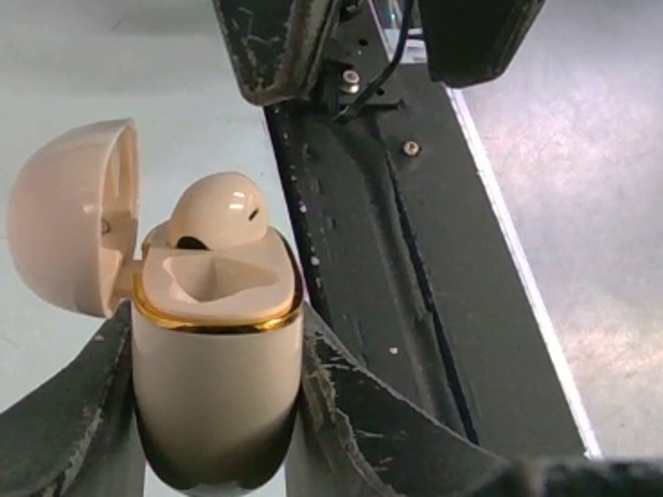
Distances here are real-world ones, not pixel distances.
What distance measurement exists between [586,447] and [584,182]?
0.17 metres

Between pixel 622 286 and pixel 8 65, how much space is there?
0.37m

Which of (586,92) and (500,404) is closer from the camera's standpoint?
(500,404)

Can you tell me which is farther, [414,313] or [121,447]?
[414,313]

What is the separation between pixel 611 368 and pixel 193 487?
0.38m

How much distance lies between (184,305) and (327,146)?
36.3cm

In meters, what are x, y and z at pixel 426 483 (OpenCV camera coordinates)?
(0.008, 0.021, 0.071)

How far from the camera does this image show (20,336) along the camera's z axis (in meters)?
0.34

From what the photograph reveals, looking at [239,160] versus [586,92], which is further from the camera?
[586,92]

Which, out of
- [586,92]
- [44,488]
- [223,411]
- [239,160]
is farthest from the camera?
[586,92]

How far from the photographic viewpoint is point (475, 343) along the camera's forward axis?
0.41 meters

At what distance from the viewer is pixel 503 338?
422 millimetres

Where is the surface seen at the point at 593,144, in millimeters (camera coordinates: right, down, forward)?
(166, -68, 521)

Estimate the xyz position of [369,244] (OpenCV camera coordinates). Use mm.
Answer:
(19, -2, 426)

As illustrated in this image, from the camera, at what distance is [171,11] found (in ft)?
1.53

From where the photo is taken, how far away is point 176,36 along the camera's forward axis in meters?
0.46

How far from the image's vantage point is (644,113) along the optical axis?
0.55 m

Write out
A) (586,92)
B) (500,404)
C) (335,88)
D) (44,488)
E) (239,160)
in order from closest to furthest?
(44,488)
(500,404)
(239,160)
(335,88)
(586,92)

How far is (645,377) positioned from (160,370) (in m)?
0.40

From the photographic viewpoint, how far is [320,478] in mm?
89

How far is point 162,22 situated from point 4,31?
0.309ft

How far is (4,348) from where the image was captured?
1.103 feet

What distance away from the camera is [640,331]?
1.497 feet
